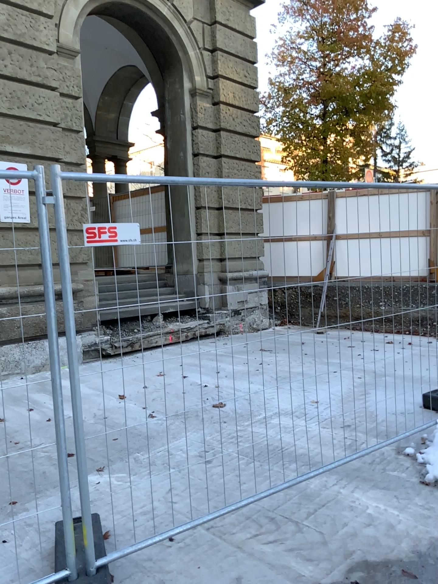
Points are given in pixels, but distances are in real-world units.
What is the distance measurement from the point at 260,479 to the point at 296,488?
285mm

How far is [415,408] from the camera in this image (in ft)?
14.0

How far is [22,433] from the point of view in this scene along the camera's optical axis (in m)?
4.38

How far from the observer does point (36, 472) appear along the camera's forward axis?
3629mm

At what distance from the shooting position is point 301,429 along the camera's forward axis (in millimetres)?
4098

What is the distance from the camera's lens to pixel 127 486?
3.29 metres

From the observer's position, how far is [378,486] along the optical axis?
3107 mm

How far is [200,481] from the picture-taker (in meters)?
3.34

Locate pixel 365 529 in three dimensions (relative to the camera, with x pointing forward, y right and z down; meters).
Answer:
(2.65, 0.81, 1.34)

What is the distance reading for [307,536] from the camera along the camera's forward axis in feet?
8.59

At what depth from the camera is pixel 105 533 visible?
107 inches

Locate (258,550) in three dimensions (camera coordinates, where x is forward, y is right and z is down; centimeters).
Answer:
(252, 21, 138)

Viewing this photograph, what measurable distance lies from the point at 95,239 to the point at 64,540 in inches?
54.0

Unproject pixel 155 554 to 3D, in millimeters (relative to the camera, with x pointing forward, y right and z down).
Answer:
(2496, -325, 1388)
